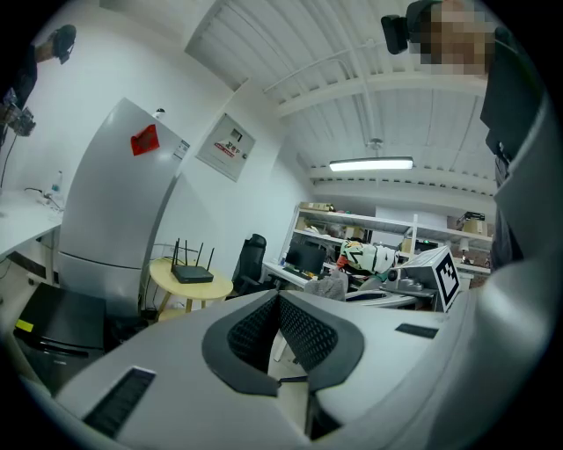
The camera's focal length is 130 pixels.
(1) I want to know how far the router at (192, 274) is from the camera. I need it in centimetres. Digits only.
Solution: 74.3
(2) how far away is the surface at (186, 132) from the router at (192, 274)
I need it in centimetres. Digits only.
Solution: 122.0
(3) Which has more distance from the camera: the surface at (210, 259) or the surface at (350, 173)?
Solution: surface at (350, 173)
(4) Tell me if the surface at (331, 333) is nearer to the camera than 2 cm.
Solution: No.
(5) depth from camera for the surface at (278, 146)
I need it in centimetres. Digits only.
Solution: 177.6
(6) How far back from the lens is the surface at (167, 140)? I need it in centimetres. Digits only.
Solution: 57.2
